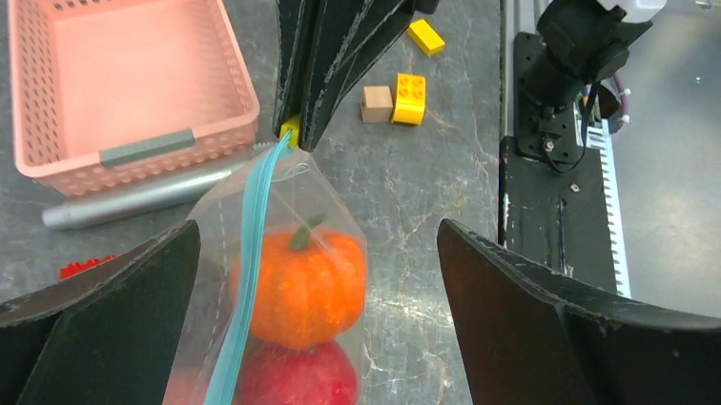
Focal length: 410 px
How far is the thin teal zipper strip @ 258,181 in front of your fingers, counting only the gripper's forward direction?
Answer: 2.1 cm
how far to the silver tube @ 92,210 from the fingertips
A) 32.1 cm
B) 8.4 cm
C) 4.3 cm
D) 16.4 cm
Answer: A
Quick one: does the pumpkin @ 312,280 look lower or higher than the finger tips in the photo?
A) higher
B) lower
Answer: B
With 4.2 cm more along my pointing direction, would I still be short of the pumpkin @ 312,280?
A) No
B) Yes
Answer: A
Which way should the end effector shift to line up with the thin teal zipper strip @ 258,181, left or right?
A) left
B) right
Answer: A
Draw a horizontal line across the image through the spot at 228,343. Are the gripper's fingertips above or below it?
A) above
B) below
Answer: A
